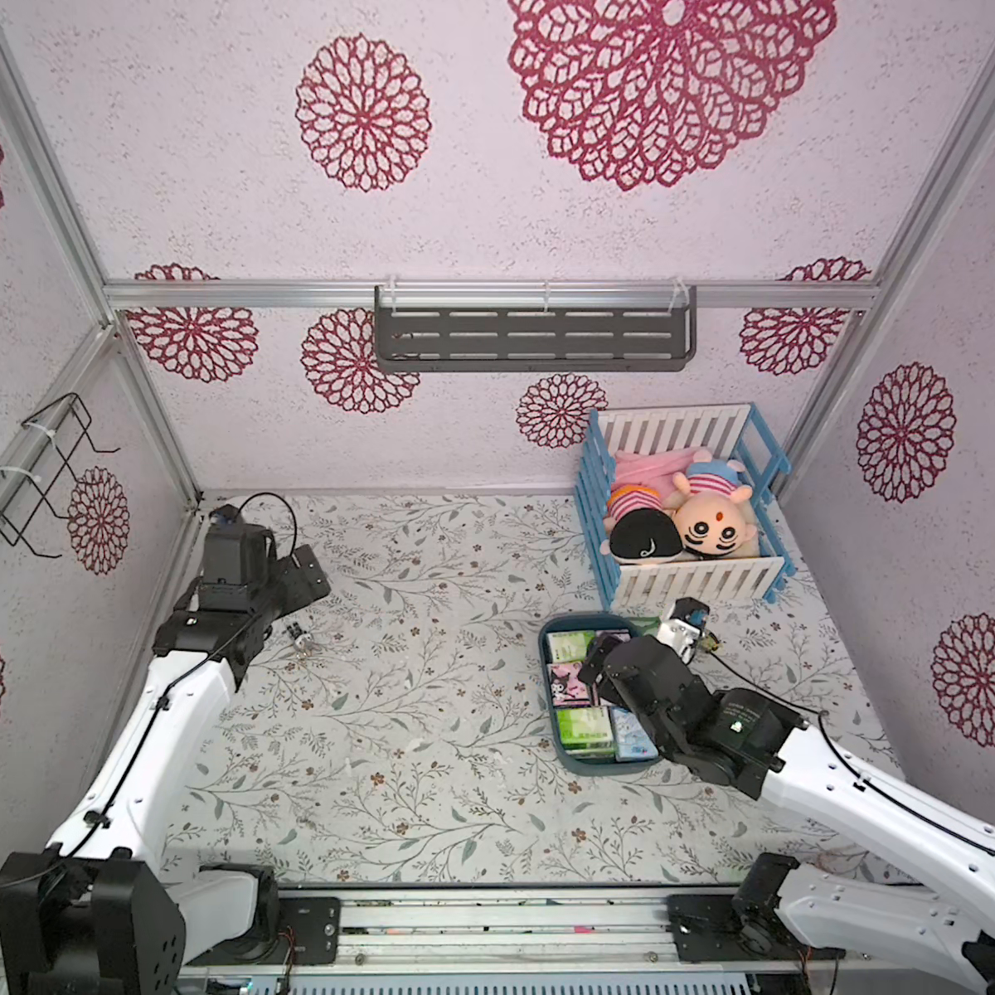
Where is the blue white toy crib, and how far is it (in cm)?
(612, 430), 109.8 cm
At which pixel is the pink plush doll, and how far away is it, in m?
(640, 531), 1.030 m
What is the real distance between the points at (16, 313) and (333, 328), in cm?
43.1
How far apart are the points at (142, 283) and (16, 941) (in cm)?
88.5
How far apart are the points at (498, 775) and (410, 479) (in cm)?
62.5
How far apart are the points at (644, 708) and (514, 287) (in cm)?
66.0
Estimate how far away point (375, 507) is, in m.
1.224
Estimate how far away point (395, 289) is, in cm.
93.2
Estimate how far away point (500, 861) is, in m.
0.812
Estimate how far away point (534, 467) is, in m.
1.247
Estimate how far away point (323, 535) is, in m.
1.175
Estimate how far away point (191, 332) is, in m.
1.015
